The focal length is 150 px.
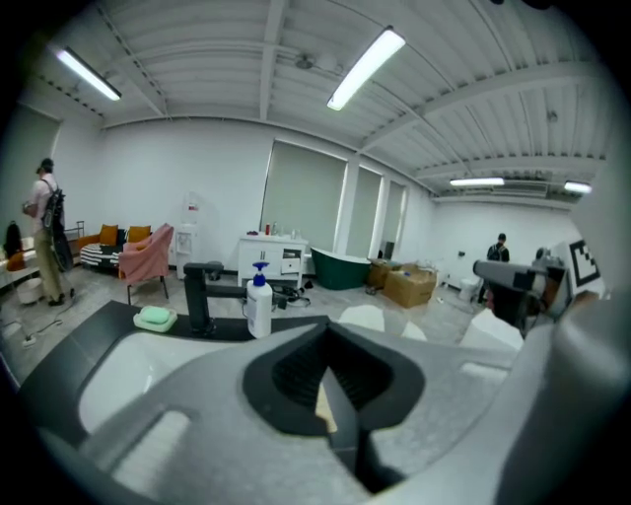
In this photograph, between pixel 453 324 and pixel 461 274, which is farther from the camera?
pixel 461 274

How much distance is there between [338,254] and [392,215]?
6.485 ft

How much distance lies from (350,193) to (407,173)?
1.685 metres

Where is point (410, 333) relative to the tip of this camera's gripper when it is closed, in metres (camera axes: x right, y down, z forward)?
(0.796, 0.730, 1.063)

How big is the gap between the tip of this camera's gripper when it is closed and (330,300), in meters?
2.229

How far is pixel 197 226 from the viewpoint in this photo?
193.0cm

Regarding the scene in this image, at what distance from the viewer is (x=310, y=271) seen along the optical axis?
2.976m

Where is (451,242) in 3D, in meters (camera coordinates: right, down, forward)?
(3.801, -0.246, 3.690)

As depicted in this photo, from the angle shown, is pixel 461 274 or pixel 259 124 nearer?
pixel 259 124

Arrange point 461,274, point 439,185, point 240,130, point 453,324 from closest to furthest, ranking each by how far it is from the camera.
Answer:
point 453,324, point 240,130, point 461,274, point 439,185

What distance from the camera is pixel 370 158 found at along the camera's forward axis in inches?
120.26

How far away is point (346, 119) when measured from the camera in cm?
203.8

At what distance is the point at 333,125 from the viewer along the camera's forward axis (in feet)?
7.397

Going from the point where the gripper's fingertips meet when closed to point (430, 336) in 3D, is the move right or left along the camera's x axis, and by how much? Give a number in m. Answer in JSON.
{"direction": "right", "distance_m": 1.353}

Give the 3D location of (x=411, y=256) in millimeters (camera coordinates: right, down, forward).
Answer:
(2643, 202, 4155)

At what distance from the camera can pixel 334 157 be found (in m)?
2.878

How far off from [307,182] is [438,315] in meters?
3.400

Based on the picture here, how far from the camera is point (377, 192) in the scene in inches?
133.78

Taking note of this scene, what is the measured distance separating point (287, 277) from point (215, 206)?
1.744 m

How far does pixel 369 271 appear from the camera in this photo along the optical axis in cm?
299.2

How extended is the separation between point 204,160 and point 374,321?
3427 millimetres

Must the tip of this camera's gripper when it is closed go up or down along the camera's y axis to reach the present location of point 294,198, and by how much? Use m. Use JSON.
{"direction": "up", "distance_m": 1.042}

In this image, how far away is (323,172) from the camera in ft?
9.360

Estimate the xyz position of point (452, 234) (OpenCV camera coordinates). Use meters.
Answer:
(3.835, -0.484, 3.671)

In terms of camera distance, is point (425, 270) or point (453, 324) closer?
point (453, 324)

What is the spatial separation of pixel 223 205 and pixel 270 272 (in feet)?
4.710

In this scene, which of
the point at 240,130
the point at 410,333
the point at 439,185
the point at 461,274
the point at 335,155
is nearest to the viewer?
the point at 410,333
